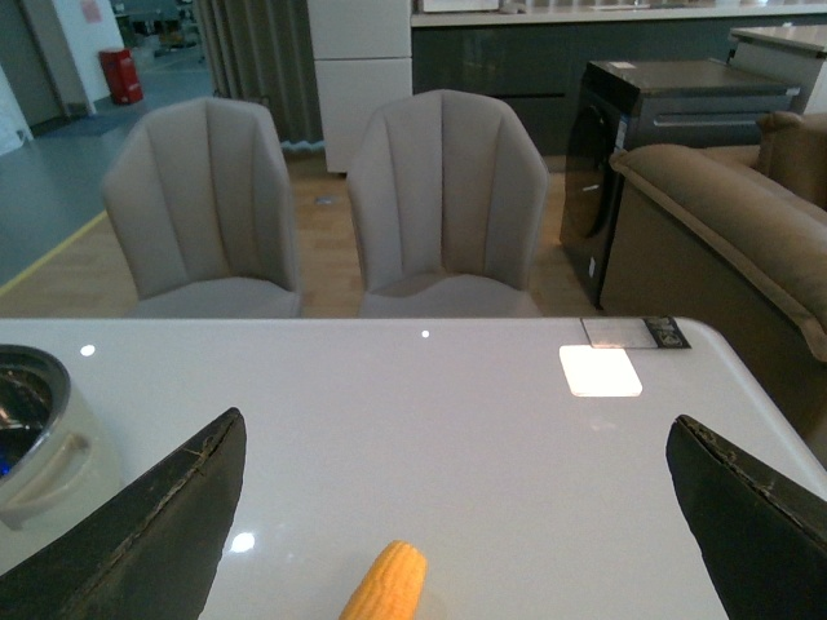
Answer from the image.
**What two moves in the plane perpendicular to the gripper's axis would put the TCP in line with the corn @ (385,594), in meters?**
0.03 to the left and 0.29 down

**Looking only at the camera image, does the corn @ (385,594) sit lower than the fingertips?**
yes

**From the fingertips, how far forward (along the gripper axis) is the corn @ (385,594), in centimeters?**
14

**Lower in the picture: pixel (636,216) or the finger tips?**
the finger tips

